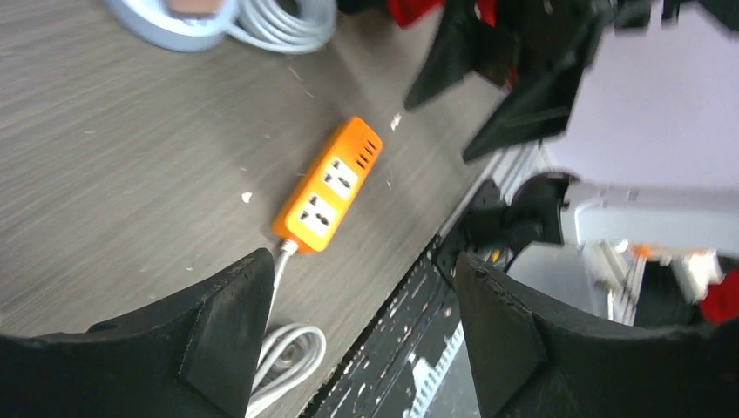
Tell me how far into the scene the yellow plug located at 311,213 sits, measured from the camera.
366 millimetres
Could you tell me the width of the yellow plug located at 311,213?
56 millimetres
